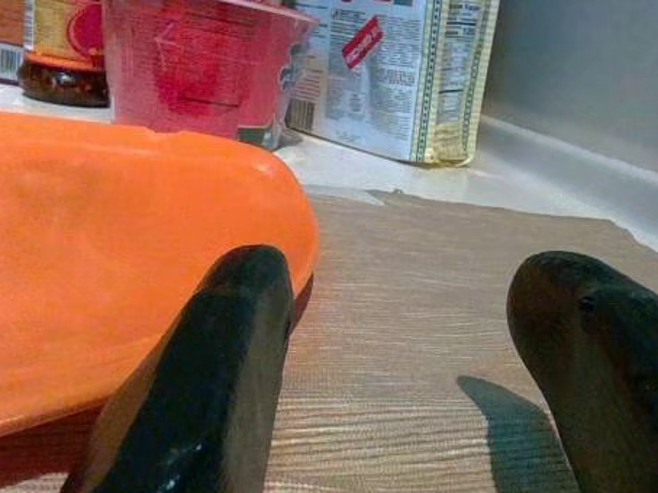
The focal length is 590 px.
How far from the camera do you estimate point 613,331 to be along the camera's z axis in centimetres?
7.1

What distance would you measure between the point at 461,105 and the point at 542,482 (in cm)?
35.4

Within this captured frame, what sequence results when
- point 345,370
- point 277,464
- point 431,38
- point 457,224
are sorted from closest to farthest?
point 277,464, point 345,370, point 457,224, point 431,38

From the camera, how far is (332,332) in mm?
140

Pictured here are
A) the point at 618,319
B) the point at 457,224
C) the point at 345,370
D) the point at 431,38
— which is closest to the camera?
the point at 618,319

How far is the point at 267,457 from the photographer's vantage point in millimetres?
92

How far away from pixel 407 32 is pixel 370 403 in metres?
0.32

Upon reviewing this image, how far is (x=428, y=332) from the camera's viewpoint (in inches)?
5.89

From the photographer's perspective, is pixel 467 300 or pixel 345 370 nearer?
pixel 345 370

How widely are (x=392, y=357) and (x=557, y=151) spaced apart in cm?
32.7

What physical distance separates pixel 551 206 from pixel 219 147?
205mm

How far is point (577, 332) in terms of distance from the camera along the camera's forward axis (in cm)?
8.0

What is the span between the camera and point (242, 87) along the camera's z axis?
326mm

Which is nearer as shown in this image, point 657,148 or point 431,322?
point 431,322

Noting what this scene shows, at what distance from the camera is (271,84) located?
0.34 meters

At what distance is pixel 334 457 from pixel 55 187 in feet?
0.51

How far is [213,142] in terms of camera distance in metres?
0.26

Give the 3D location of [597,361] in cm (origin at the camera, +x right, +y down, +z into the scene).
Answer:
(3.5, 1.5, 7.4)

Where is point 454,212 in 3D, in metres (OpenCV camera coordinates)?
(0.062, -0.017, 0.283)

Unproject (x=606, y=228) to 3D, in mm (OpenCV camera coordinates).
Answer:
(149, -10, 303)

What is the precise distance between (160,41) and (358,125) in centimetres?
16.3

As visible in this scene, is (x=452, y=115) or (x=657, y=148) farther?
(x=452, y=115)

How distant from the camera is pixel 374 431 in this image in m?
0.11
